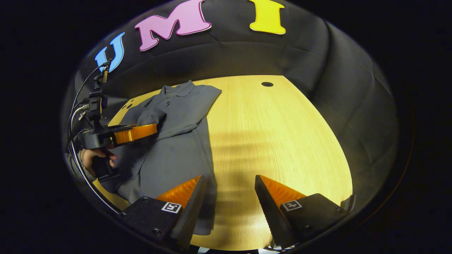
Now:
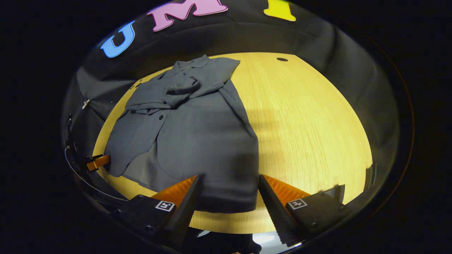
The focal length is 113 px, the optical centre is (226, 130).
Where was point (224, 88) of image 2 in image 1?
[196, 129]
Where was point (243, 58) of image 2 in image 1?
[227, 84]
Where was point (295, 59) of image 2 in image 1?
[281, 82]
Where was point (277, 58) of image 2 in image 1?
[262, 83]
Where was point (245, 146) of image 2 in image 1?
[206, 193]
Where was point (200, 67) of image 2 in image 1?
[183, 96]
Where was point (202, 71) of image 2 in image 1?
[183, 102]
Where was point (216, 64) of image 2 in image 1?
[197, 94]
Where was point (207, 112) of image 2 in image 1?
[179, 155]
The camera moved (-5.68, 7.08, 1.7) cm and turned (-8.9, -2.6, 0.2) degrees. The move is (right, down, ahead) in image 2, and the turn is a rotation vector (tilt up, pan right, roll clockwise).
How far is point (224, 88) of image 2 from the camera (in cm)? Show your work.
In image 1: (196, 129)
Lens distortion: too large to triangulate
Depth by eye ≈ 26.6 cm
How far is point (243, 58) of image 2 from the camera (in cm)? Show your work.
In image 1: (227, 84)
Lens distortion: too large to triangulate
Depth by eye ≈ 41.1 cm
